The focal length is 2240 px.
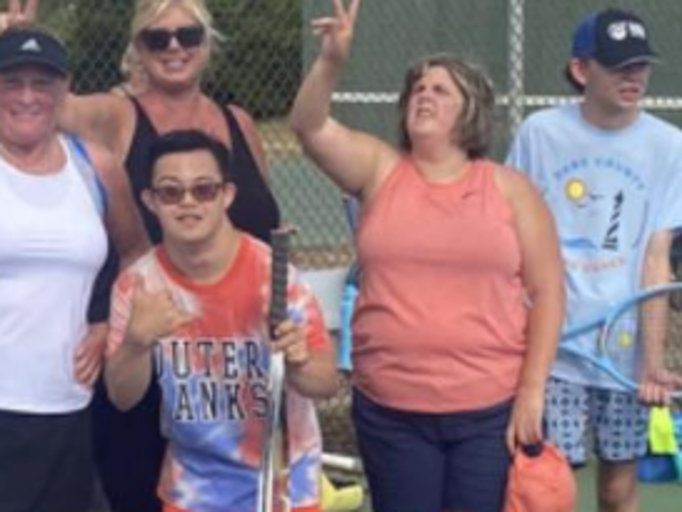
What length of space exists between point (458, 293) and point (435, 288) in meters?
0.05

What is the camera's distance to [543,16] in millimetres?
23738

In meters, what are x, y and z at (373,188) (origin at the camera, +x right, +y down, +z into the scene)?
(0.08, -0.16, 5.48)

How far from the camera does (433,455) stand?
5.36 m

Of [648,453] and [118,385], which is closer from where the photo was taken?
[118,385]

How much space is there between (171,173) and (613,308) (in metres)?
1.72

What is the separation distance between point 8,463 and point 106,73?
532 centimetres

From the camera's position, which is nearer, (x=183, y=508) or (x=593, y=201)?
(x=183, y=508)

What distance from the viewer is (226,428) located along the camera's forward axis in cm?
500

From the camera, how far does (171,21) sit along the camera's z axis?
5365 mm

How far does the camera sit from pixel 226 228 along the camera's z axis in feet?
16.5

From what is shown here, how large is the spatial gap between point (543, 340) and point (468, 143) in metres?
0.51

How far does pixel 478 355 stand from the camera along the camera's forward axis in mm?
5311

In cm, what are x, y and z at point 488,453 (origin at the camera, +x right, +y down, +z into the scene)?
(35, 47, 534)

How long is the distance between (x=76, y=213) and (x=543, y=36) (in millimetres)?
18940

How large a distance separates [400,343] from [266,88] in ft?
25.6

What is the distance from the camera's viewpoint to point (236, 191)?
5.59 metres

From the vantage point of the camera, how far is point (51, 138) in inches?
197

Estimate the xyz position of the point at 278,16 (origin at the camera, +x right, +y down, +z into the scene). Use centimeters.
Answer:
(-36, -136, 1282)

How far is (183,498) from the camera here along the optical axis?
16.5ft
